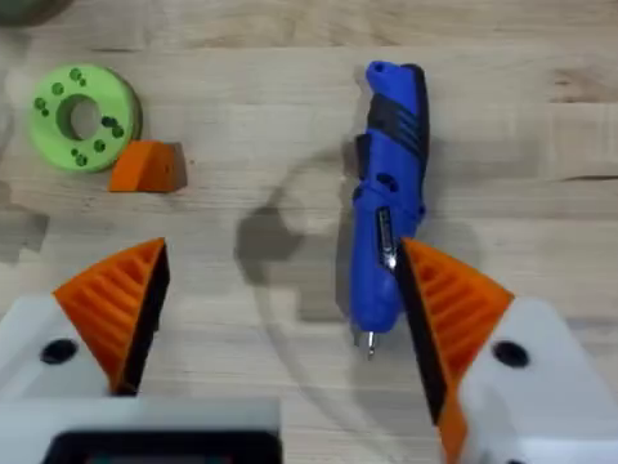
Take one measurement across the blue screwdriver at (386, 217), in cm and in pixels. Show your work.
Real span ≈ 20.2 cm
Edge pixels: (379, 336), (397, 64)
Apparent span = √((397 − 379)² + (336 − 64)²) = 273 px
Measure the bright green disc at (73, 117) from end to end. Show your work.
Real span ≈ 9.0 cm
Edge pixels: (30, 117), (140, 117)
Apparent span = 140 − 30 = 110 px
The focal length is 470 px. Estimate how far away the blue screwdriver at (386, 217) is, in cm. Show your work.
Distance = focal length × real span ÷ apparent span = 470 × 20.2 ÷ 273 = 34.8 cm
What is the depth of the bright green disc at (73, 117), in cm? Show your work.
Distance = focal length × real span ÷ apparent span = 470 × 9.0 ÷ 110 = 38.5 cm
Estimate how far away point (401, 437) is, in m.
0.40
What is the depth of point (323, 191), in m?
0.39
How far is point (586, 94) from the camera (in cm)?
36.7
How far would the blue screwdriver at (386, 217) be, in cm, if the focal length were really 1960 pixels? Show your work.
Distance = focal length × real span ÷ apparent span = 1960 × 20.2 ÷ 273 = 145.0 cm
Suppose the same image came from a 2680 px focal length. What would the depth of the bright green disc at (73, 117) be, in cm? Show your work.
Distance = focal length × real span ÷ apparent span = 2680 × 9.0 ÷ 110 = 219.3 cm
